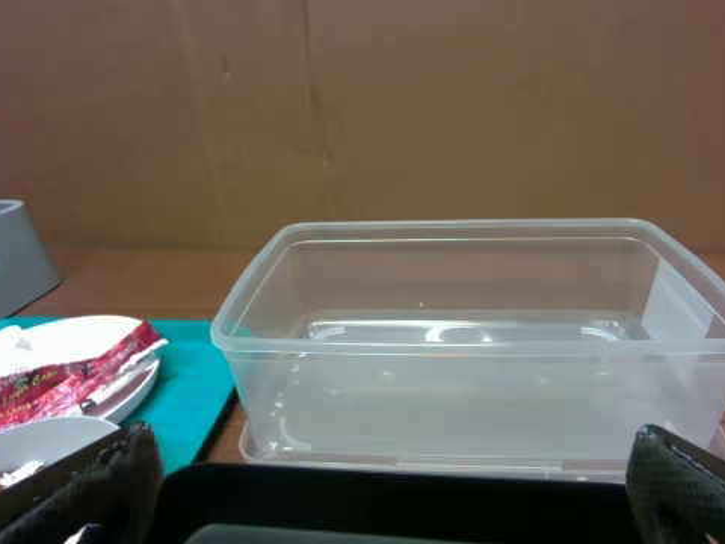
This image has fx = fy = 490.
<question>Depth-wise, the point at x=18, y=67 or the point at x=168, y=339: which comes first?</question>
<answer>point at x=168, y=339</answer>
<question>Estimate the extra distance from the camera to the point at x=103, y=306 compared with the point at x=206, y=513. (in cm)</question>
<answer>27</answer>
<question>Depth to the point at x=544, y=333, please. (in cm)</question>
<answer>44</answer>
